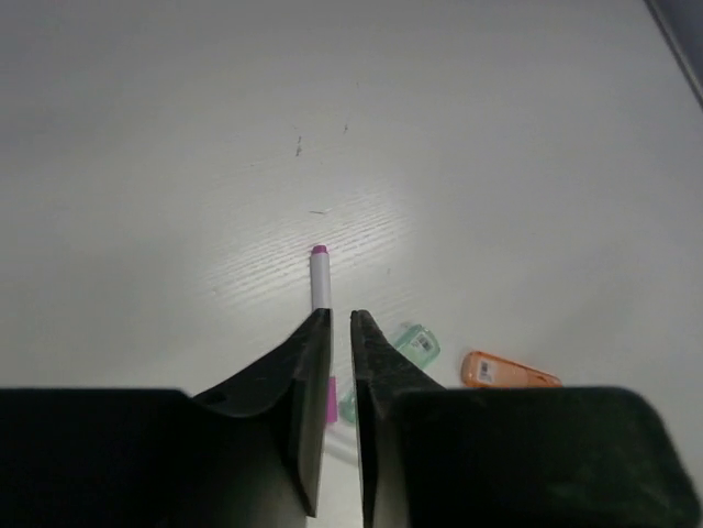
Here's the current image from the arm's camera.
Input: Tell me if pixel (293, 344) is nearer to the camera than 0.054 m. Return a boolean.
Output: False
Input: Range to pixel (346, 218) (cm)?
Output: 32.3 cm
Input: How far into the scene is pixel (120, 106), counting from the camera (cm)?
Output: 29.9 cm
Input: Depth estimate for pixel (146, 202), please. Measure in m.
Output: 0.288 m
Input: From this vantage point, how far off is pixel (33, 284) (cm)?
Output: 26.0 cm
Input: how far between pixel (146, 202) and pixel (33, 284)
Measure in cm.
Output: 8.3 cm
